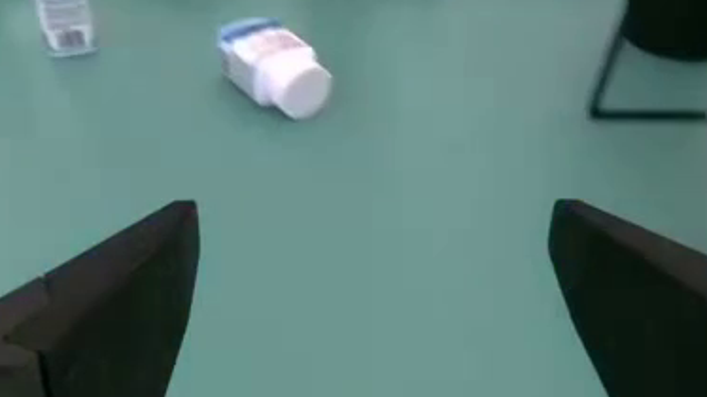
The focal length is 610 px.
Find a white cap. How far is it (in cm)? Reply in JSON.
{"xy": [297, 78], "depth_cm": 39.5}
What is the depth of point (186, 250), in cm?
9.7
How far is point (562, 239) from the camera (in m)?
0.102
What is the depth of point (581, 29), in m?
0.525
